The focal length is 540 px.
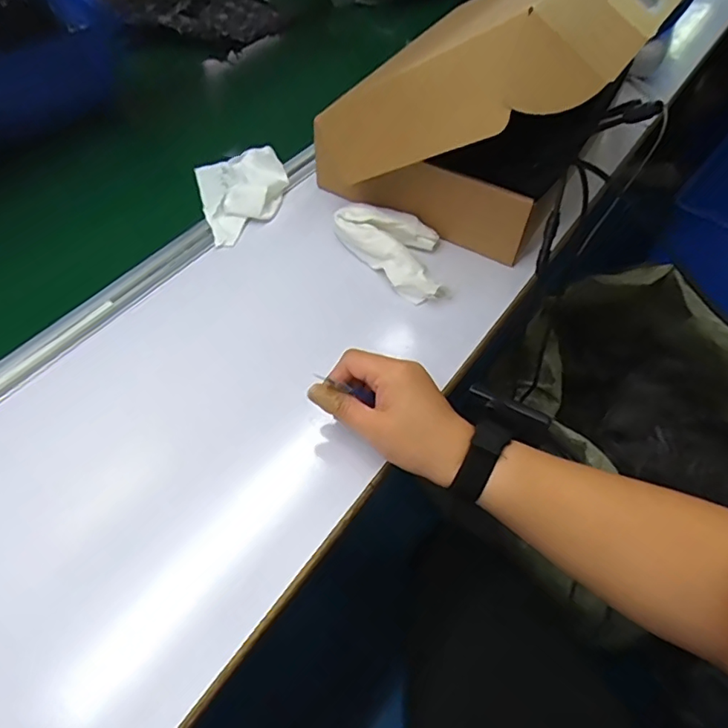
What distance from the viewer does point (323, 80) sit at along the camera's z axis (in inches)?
39.96

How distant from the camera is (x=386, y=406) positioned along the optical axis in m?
0.405

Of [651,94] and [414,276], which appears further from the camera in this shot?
[651,94]

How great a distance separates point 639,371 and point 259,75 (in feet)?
2.625

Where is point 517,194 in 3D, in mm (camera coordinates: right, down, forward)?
(146, -162, 515)

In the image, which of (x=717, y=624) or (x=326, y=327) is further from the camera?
(x=326, y=327)

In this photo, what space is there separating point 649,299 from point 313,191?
21.97 inches

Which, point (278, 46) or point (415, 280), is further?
point (278, 46)

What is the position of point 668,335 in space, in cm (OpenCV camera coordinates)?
(47.1, -4.4, 83.9)

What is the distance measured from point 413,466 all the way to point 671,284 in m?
0.673

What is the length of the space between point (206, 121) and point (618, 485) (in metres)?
0.902

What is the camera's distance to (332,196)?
0.642 metres

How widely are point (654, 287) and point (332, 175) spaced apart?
0.557 m

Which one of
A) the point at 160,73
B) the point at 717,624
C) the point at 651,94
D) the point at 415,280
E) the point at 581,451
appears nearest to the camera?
the point at 717,624

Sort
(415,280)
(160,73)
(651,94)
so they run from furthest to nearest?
(160,73) > (651,94) > (415,280)

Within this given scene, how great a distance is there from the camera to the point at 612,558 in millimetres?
360

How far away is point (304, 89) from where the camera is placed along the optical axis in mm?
1004

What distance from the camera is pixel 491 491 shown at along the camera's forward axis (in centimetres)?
39.1

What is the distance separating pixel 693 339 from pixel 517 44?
1.929ft

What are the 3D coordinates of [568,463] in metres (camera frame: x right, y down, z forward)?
(0.149, 0.073, 0.394)

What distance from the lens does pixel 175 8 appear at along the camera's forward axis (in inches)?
34.99

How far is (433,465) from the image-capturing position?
0.399 metres

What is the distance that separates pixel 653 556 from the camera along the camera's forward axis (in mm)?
349
